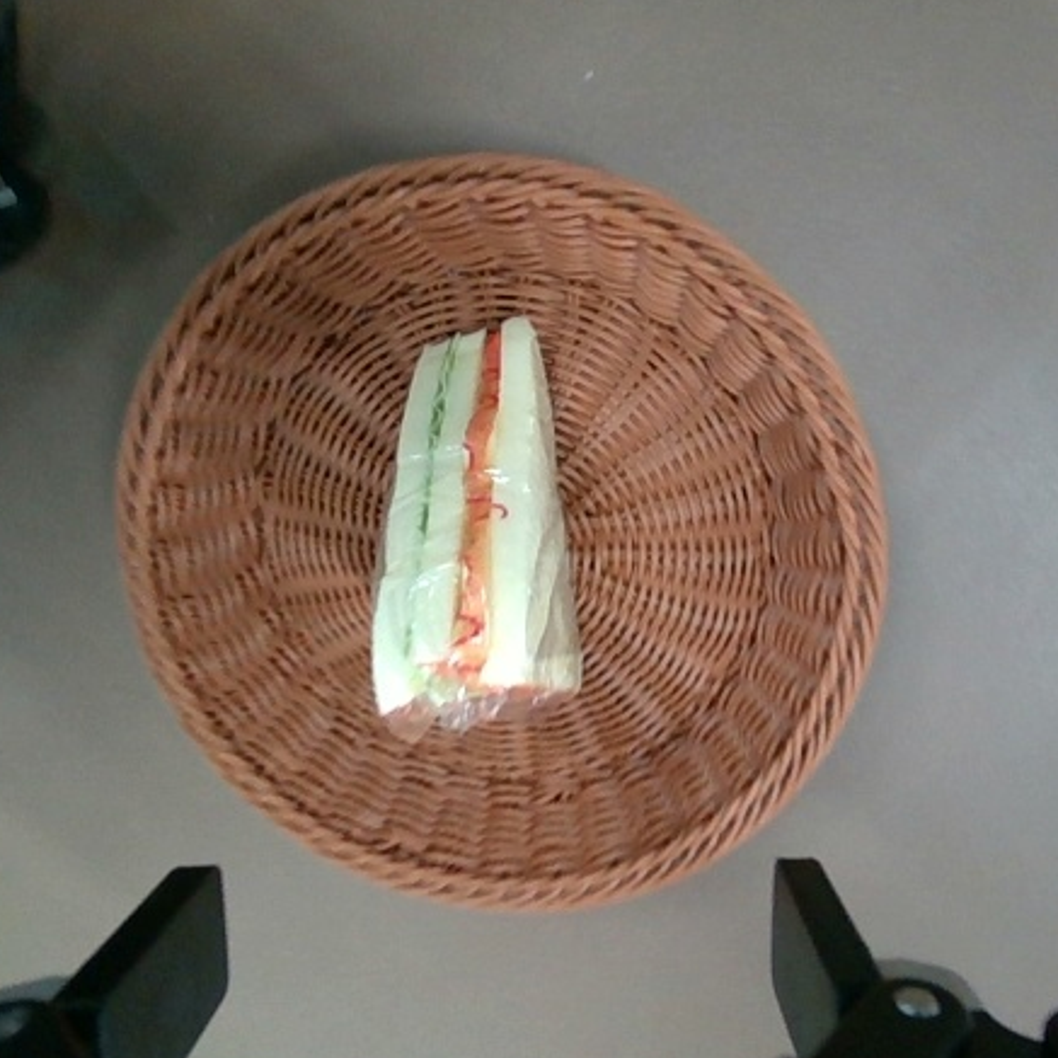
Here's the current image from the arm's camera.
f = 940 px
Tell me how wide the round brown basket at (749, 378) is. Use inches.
11.4
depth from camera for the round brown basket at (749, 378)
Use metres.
0.350
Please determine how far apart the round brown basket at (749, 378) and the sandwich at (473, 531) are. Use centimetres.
11.9
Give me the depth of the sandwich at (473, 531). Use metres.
0.311
